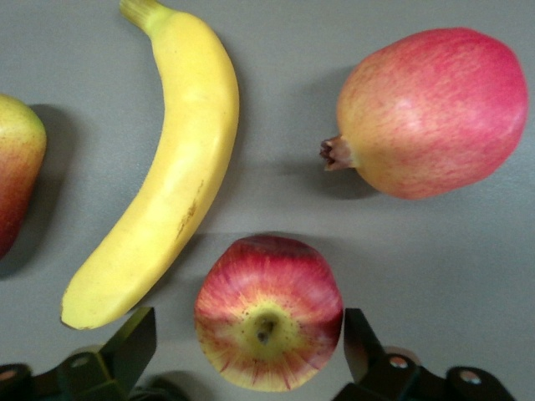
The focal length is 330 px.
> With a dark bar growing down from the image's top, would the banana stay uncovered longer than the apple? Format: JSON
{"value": "no"}
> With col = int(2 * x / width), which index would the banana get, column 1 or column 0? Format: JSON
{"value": "column 0"}
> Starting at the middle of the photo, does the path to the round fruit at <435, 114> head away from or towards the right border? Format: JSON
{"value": "towards"}
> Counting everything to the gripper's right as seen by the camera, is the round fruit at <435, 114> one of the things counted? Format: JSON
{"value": "yes"}
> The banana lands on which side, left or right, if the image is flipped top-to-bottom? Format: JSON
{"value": "left"}
